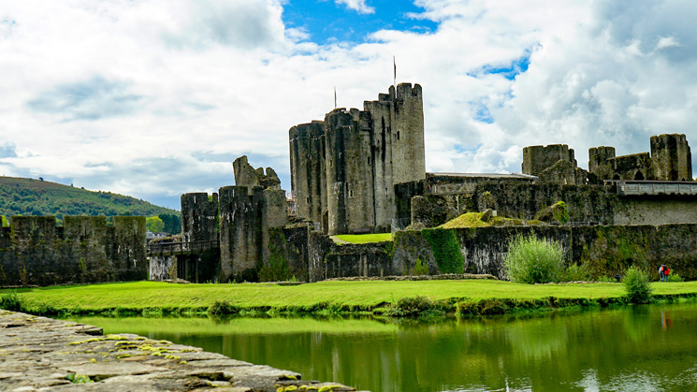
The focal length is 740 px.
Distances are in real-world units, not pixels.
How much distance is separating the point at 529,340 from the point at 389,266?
51.5ft

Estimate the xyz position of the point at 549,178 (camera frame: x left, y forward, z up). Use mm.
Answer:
(-11529, 42112, 1007)

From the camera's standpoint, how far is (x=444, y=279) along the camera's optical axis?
2735 centimetres

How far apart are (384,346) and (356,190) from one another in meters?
27.0

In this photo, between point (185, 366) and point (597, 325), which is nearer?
point (185, 366)

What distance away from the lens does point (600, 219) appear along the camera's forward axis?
37688 mm

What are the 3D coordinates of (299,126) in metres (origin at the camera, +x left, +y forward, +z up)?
(2.93, 45.04, 4.17)

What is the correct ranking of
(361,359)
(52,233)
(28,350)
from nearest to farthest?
(28,350) < (361,359) < (52,233)

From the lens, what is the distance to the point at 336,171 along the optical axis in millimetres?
40787

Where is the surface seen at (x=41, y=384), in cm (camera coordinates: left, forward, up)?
(190, 459, -117)

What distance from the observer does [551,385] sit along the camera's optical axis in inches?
378

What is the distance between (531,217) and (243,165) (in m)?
15.7

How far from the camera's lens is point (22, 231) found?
34.0 meters

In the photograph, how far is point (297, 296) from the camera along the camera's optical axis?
2435 centimetres

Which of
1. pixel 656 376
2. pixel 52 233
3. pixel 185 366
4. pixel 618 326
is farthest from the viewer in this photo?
pixel 52 233

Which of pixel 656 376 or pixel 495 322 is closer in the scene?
pixel 656 376

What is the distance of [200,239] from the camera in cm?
3485

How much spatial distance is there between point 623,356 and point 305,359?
5.25 metres

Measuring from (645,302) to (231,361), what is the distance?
18635 mm

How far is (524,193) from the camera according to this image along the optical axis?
36.2 meters

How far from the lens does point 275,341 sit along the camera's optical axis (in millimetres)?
15743

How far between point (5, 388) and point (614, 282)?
26.8 metres

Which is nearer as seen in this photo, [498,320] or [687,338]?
[687,338]
